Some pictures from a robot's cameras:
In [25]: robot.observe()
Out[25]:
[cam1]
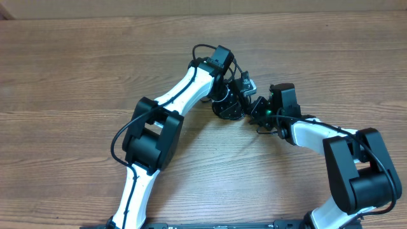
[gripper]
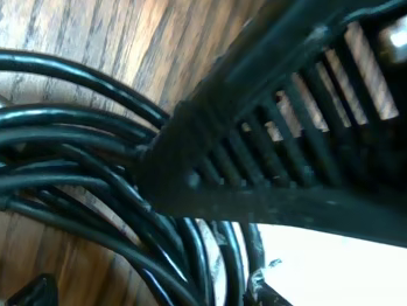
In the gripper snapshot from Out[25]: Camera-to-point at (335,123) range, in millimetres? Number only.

69

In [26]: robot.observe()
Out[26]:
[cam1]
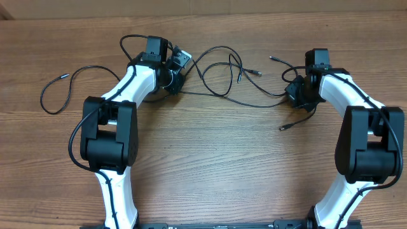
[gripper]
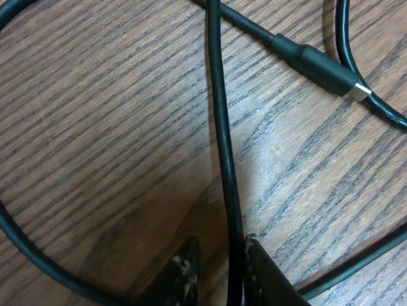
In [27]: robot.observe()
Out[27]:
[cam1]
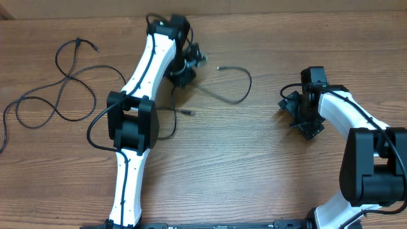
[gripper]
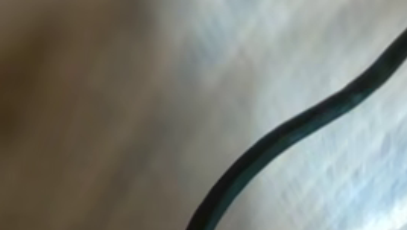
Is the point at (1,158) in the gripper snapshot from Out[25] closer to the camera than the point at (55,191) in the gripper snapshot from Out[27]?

Yes.

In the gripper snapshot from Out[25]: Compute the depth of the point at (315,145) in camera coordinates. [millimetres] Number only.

71

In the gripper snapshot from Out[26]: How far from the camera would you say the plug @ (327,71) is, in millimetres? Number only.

101

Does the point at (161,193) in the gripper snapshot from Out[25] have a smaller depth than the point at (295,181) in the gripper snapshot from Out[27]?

Yes.

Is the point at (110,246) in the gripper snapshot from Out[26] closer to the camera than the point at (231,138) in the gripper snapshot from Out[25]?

No.

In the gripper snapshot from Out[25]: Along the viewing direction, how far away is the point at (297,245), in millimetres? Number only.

134

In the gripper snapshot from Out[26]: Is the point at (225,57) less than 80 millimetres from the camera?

No.

